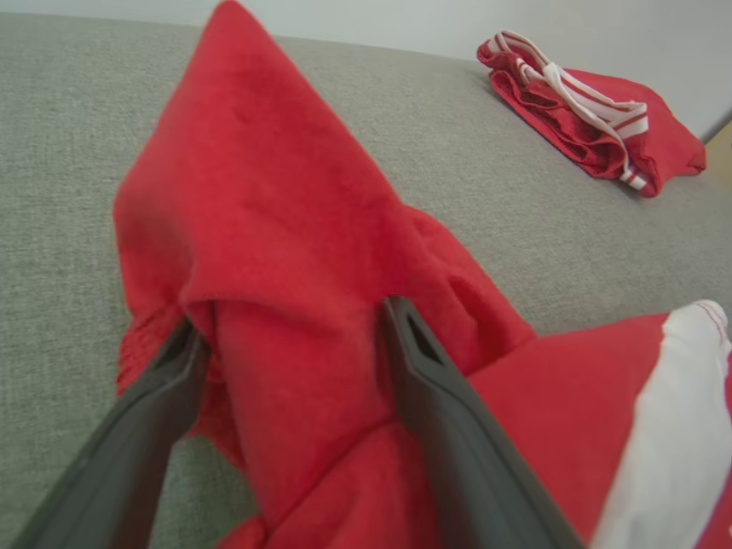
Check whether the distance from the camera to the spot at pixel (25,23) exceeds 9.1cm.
yes
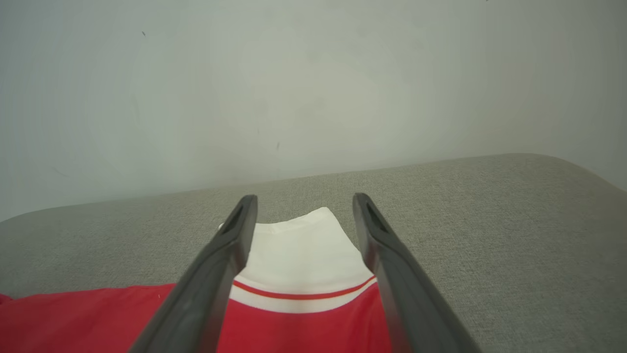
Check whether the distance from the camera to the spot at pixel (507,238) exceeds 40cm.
no
